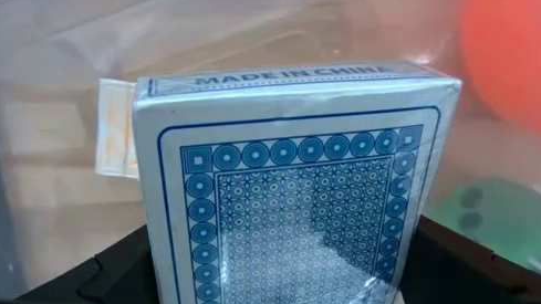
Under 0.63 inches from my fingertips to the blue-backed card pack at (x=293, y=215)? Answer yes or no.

No.

